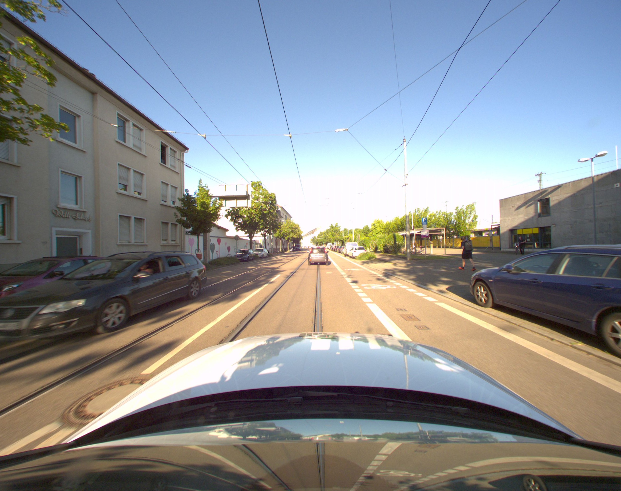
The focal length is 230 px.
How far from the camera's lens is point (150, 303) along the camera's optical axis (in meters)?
5.35

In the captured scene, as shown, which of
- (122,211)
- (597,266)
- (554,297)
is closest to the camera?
(597,266)

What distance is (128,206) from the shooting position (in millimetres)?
14823

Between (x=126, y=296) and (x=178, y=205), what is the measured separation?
1792cm

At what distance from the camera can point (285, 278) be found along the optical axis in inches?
435

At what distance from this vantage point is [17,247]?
9349 mm

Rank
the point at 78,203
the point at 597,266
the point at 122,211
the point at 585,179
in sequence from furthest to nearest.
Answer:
1. the point at 585,179
2. the point at 122,211
3. the point at 78,203
4. the point at 597,266

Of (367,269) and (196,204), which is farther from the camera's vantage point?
(196,204)

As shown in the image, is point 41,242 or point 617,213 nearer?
point 41,242

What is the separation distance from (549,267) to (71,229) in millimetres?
18043

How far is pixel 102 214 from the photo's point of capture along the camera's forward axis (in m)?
13.1

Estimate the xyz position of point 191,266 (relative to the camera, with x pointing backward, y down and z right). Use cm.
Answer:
(-715, 69, -378)

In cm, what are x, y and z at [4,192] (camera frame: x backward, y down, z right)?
(-899, -197, -1199)

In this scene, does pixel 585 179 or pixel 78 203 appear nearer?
pixel 78 203

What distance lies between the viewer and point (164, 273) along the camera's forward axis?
5.78 metres

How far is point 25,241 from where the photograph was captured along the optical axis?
9603mm

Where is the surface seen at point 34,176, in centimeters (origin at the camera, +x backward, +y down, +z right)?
(-995, -287, -1202)

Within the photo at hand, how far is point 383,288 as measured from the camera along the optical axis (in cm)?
830

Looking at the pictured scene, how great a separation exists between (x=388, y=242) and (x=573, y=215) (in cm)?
1666

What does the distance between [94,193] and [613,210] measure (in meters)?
36.8

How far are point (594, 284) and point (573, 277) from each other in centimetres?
35

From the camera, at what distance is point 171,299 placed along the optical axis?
5.94 meters

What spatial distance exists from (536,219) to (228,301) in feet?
108
